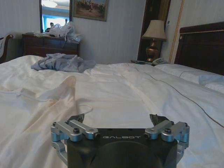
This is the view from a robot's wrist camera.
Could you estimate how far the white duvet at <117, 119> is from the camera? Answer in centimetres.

50.0 centimetres

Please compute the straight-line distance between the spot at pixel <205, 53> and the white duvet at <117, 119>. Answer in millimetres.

1620 millimetres

